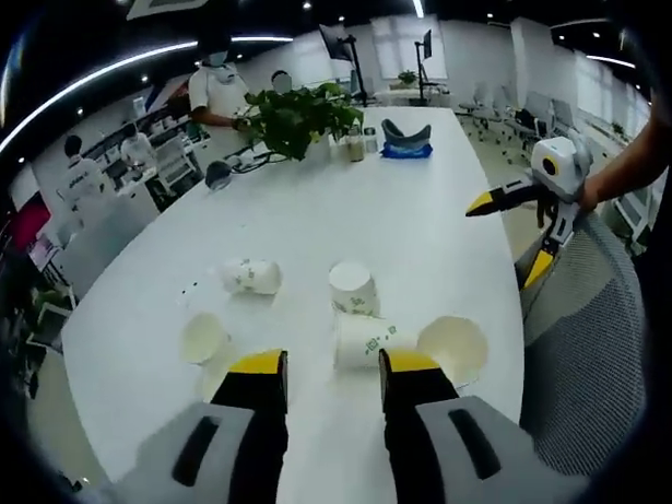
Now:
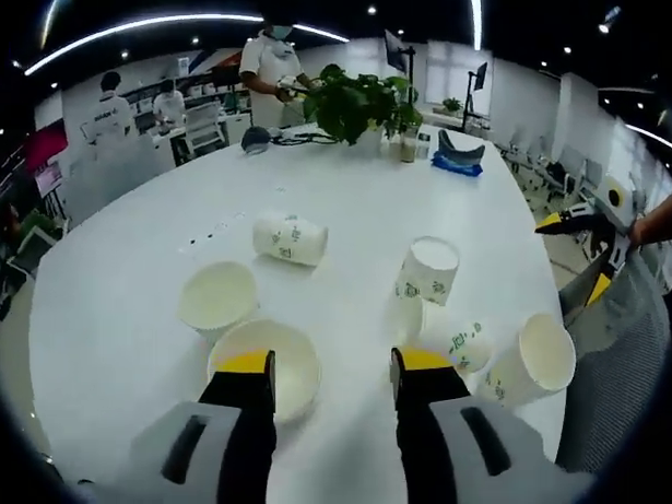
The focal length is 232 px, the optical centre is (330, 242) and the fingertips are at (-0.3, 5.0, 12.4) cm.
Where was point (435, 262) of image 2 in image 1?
[346, 284]
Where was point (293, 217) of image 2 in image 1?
[247, 260]
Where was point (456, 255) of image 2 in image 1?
[369, 270]
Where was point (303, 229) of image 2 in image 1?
[255, 269]
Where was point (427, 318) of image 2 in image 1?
[345, 331]
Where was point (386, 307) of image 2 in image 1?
[332, 319]
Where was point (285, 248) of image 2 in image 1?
[248, 286]
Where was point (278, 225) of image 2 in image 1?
[237, 270]
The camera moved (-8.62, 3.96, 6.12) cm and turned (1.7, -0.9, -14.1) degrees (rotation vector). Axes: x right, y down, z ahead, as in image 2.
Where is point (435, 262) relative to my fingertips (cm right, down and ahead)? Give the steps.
Match in image 1: (346, 284)
Lens distortion: too large to triangulate
Depth by eye ≈ 20.0 cm
Right of the camera ≈ 9.8 cm
Down from the camera ≈ 1.9 cm
From the fingertips = (right, down, depth) - fingertips = (9.8, 1.9, 20.0) - (-0.3, 5.0, 12.4) = (10.1, -3.1, 7.6) cm
If I closed now, would that point be between the fingertips? no
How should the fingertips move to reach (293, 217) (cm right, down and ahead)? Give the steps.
Match in image 1: (247, 260)
Lens distortion: too large to triangulate
Depth by eye ≈ 30.1 cm
Right of the camera = (x - centre x) × depth / focal length = (293 - 330) × 30.1 / 232 = -4.8 cm
Down from the camera = (y - centre y) × depth / focal length = (217 - 242) × 30.1 / 232 = -3.2 cm
From the fingertips = (right, down, depth) - fingertips = (-4.8, -3.2, 30.1) - (-0.3, 5.0, 12.4) = (-4.5, -8.2, 17.7) cm
If I closed now, would that point be between the fingertips? no
